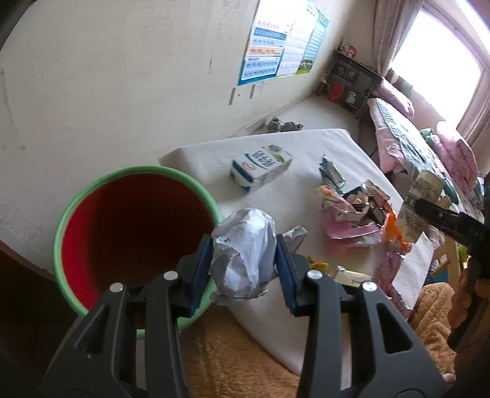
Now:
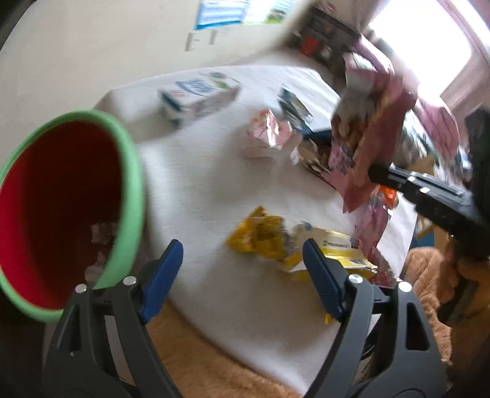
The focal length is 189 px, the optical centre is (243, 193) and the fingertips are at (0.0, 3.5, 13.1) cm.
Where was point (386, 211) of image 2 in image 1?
[399, 255]
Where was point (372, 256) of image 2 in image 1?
[388, 291]
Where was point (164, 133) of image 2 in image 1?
[237, 196]
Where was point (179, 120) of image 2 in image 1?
[249, 188]
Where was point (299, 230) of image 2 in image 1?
[335, 273]
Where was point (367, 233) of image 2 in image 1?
[385, 273]
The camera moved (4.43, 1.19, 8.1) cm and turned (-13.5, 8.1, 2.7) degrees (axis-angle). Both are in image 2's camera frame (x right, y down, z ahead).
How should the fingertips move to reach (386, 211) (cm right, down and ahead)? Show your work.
Match in image 1: (399, 255)
Lens distortion: too large to triangulate
Depth by eye ≈ 19.3 cm
Right of the camera ≈ 18.5 cm
Down from the camera ≈ 2.4 cm
Offset = (right, down, depth) - fingertips = (18.5, 2.4, 19.3) - (0.0, 3.5, 13.1) = (18.5, -1.1, 6.2) cm
Between the fingers? no
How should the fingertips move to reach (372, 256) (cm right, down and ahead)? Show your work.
Match in image 1: (388, 291)
Lens distortion: too large to triangulate
Depth by eye ≈ 20.2 cm
Right of the camera ≈ 17.4 cm
Down from the camera ≈ 8.6 cm
Offset = (right, down, depth) - fingertips = (17.4, 8.6, 20.2) - (0.0, 3.5, 13.1) = (17.4, 5.1, 7.1) cm
Between the fingers? no
